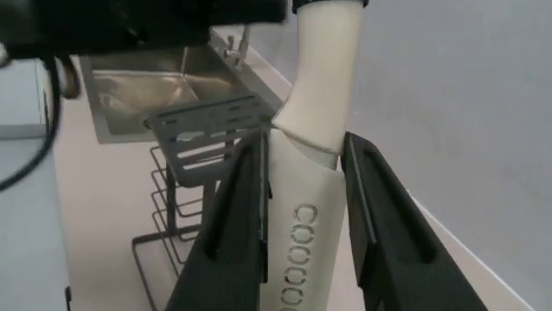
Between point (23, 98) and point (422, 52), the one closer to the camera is point (422, 52).
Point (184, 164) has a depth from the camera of 34 cm.
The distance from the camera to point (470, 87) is 62 cm.
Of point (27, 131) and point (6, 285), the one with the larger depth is point (27, 131).
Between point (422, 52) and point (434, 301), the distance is 70 cm.
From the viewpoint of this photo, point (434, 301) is 7 cm away.
